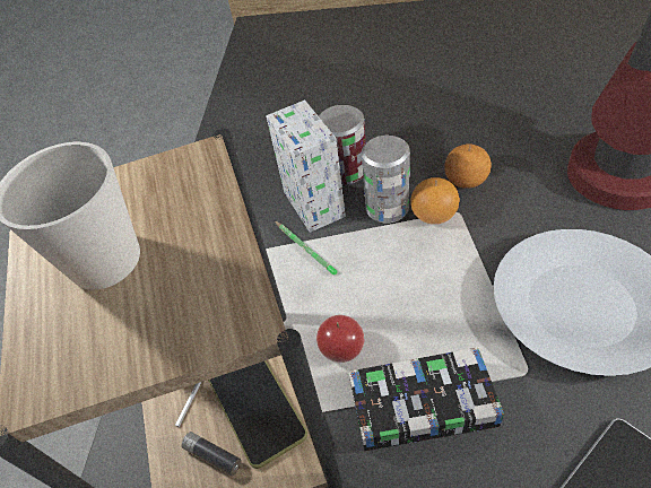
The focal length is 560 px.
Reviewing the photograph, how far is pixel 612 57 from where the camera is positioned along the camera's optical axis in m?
1.050

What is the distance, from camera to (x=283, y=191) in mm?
928

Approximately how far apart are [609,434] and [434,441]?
0.185 m

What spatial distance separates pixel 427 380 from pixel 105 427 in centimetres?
40.8

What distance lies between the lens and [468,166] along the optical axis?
84.0 centimetres

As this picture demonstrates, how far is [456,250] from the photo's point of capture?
810 mm

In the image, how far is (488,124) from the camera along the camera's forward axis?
973 mm

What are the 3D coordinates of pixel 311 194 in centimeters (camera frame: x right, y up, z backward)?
(-2.1, 7.1, -80.8)

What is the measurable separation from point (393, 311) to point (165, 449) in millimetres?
338

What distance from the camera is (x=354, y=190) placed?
2.989 feet

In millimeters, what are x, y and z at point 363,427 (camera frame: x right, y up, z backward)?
(42, -204, -622)

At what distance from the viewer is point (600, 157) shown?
32.58 inches

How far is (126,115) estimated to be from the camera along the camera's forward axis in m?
2.236

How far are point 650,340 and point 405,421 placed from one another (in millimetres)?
312

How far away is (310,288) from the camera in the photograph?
79.5 cm

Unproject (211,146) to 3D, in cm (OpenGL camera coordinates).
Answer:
(-10.4, 9.0, -50.8)
